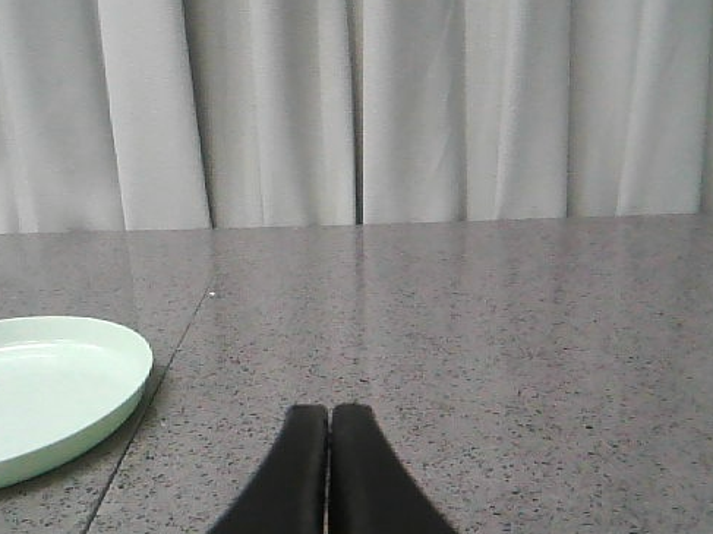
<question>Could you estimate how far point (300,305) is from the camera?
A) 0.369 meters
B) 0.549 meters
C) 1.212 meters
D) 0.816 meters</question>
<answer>B) 0.549 meters</answer>
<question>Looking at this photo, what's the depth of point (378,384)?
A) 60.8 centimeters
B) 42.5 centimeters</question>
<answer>B) 42.5 centimeters</answer>
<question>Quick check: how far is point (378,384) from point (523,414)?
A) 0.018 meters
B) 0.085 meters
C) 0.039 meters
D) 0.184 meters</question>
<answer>B) 0.085 meters</answer>
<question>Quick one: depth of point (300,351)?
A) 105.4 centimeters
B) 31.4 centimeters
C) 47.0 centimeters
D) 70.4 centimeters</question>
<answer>C) 47.0 centimeters</answer>
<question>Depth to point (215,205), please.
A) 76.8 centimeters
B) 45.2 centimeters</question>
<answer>A) 76.8 centimeters</answer>
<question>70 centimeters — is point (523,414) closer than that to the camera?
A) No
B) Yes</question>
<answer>B) Yes</answer>
